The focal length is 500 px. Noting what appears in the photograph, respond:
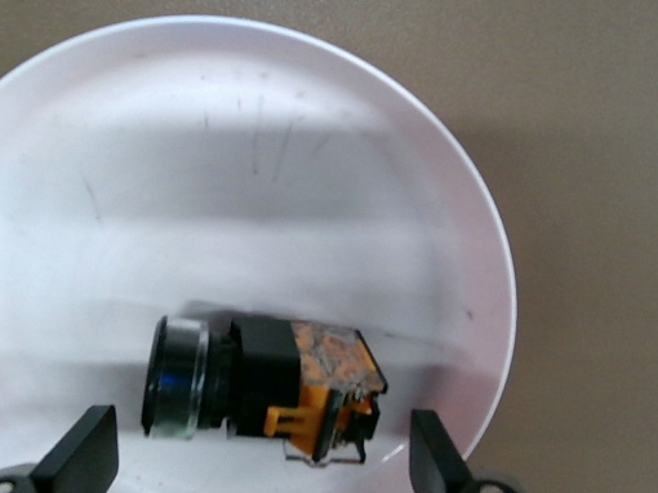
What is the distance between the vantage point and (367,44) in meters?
0.145

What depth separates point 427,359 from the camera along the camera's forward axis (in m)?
0.172

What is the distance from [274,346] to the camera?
0.148 meters

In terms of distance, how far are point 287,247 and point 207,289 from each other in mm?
30

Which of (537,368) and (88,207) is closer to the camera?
(88,207)

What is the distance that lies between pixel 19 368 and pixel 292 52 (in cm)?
13.9

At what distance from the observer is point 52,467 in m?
0.113

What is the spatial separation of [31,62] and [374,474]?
0.168m

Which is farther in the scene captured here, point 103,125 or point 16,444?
point 16,444

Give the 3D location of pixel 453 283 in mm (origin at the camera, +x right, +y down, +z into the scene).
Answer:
(39, 12, 161)

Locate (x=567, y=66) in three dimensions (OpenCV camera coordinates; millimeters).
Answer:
(70, -53, 150)

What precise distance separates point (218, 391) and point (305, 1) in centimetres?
11.3

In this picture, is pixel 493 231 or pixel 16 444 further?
pixel 16 444

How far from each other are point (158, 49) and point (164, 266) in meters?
0.067

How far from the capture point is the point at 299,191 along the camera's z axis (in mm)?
155

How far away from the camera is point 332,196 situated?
0.511 ft

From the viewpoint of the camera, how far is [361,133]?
147mm

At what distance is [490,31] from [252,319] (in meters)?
0.113

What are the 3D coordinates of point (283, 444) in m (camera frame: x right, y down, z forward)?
(-0.017, 0.071, 0.179)

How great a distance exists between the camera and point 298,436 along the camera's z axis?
14.3cm

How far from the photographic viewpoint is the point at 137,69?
13.6cm
